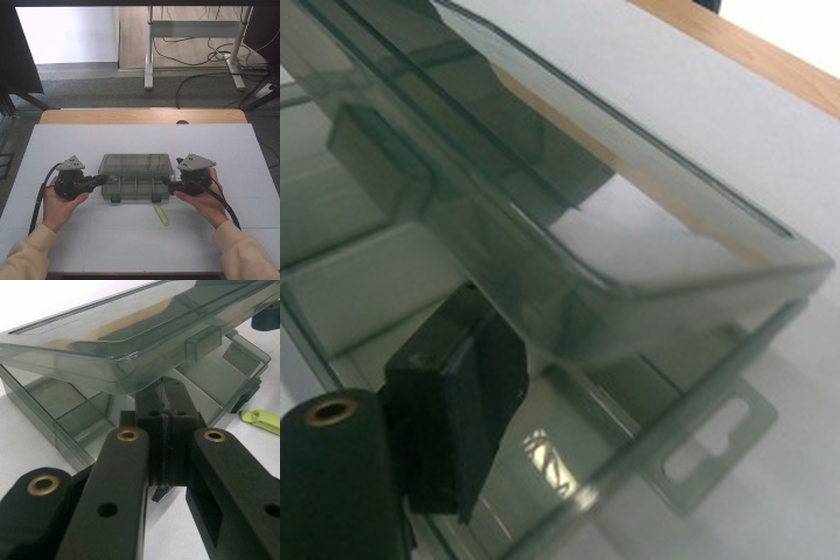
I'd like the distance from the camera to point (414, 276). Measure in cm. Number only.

18.2

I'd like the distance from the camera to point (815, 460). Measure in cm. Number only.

16.0

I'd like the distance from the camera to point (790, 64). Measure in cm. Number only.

38.9

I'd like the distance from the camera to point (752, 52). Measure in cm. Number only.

39.9

